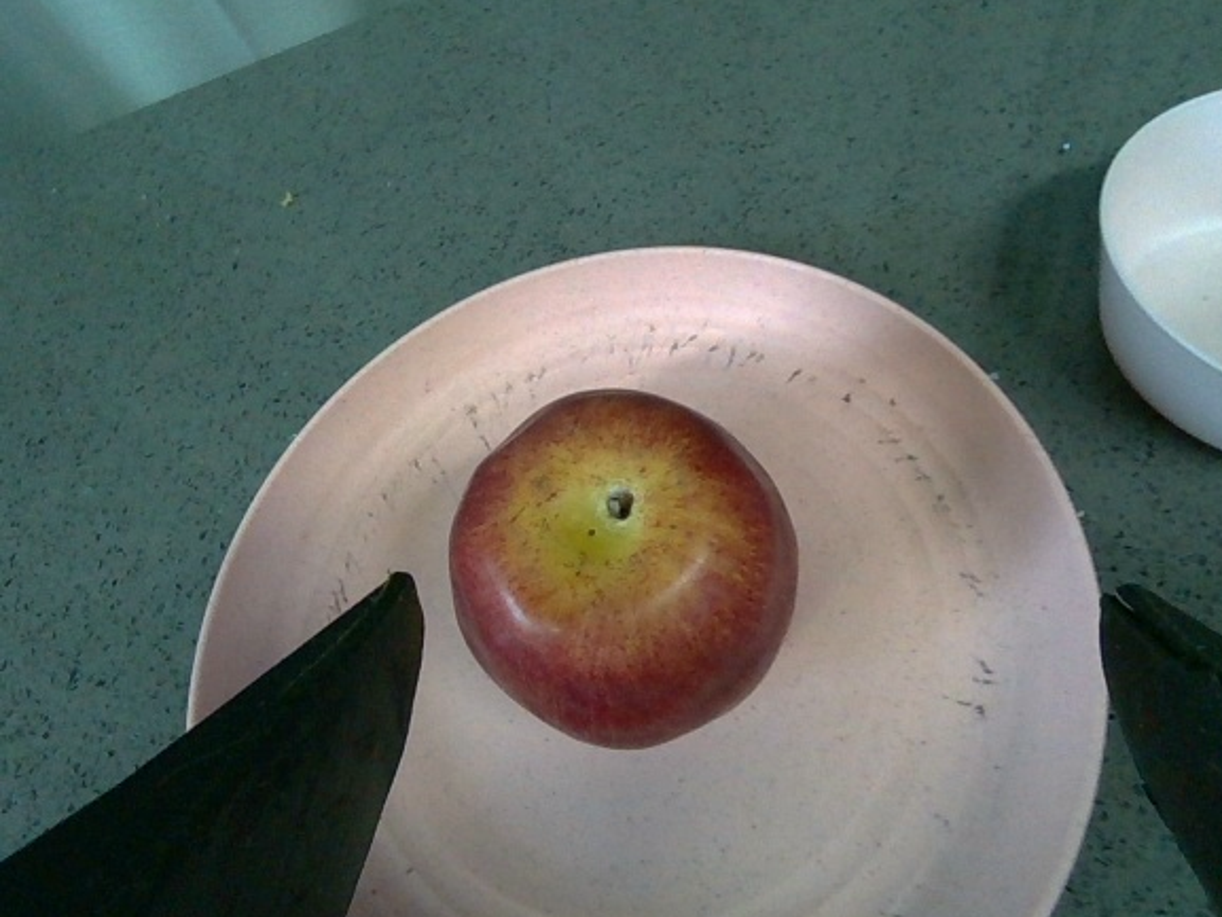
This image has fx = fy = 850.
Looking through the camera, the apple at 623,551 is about 16.3 centimetres away.
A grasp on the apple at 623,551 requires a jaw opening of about 7.4 centimetres.
